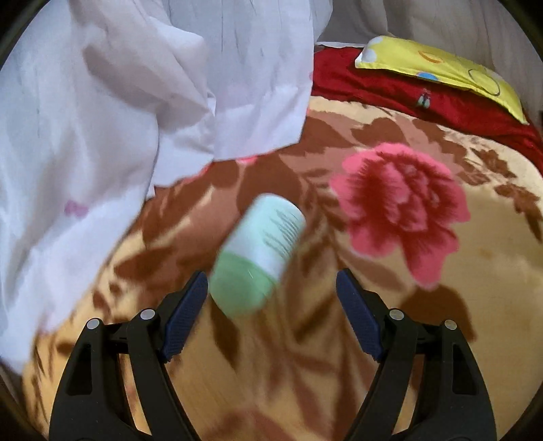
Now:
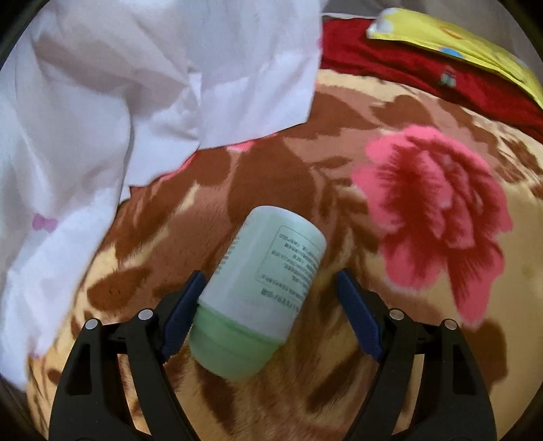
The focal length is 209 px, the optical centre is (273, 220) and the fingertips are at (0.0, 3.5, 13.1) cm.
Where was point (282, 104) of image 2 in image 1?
[280, 127]
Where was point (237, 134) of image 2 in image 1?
[244, 150]
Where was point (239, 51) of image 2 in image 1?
[247, 81]
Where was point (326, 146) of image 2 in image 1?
[312, 161]
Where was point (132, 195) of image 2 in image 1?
[156, 194]
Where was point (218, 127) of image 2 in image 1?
[229, 144]
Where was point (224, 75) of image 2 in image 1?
[234, 101]
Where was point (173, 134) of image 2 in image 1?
[194, 147]
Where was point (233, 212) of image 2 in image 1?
[241, 206]
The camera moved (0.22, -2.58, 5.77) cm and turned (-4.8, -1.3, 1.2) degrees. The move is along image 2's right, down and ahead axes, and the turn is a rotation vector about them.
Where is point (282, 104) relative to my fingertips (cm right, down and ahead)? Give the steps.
In image 1: (280, 127)
Lens distortion: too large to triangulate
Depth by eye ≈ 20.3 cm
Right of the camera ≈ 1.1 cm
Down from the camera ≈ -12.7 cm
Offset = (right, down, depth) - fingertips = (1.1, -12.7, 20.3) - (0.0, 3.5, 13.1) = (1.1, -16.2, 7.2) cm
Would the fingertips close on that exact spot? no
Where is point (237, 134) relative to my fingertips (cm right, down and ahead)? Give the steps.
In image 1: (244, 150)
Lens distortion: small
With the camera's turn undone = (244, 150) rotated by (4.8, 1.3, -1.2) degrees = (246, 131)
Parallax in x = 246 - 237 = 9 px, too small to triangulate
Depth by eye ≈ 20.2 cm
Right of the camera ≈ -3.7 cm
Down from the camera ≈ -8.9 cm
Offset = (right, down, depth) - fingertips = (-3.7, -8.9, 20.2) - (0.0, 3.5, 13.1) = (-3.7, -12.4, 7.1) cm
Would the fingertips close on that exact spot? no
